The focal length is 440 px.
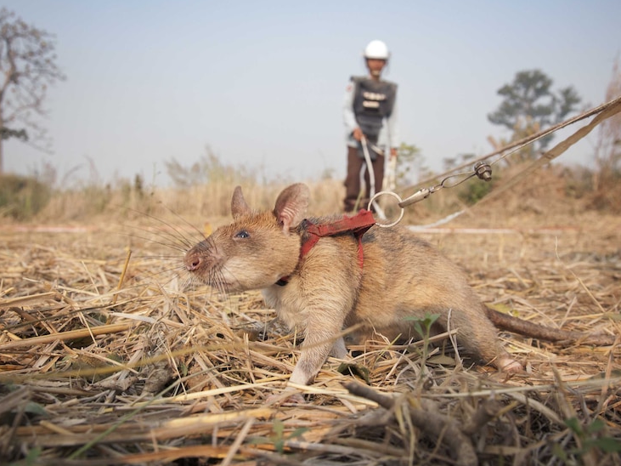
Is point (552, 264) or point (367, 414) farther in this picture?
point (552, 264)

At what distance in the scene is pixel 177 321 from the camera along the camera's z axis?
2.85 metres

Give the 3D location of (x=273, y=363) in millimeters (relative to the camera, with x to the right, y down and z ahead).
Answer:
(-207, 728, 2454)

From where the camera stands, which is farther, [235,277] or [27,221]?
[27,221]

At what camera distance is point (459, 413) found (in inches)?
69.1

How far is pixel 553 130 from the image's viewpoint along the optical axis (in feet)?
8.83

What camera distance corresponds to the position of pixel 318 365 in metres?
2.35

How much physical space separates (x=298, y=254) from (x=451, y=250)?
15.7ft

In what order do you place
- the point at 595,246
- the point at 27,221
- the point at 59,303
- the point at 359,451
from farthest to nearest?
the point at 27,221
the point at 595,246
the point at 59,303
the point at 359,451

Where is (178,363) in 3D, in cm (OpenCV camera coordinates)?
(-69, 68, 231)

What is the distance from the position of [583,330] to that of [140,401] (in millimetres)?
3270

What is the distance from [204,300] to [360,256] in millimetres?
1384

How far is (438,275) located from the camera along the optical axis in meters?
2.95

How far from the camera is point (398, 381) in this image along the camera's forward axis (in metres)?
2.33

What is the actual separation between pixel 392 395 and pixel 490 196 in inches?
79.4

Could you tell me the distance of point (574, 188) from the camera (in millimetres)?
15536

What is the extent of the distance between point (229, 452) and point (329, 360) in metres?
1.19

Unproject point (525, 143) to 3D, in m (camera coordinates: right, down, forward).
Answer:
(1.42, -0.59, 2.84)

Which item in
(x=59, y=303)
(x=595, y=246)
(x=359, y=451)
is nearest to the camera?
(x=359, y=451)

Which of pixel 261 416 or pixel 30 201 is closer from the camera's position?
pixel 261 416

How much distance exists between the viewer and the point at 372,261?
2922 millimetres

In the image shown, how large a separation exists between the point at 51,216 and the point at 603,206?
17360 millimetres

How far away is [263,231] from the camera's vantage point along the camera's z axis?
2.71 metres
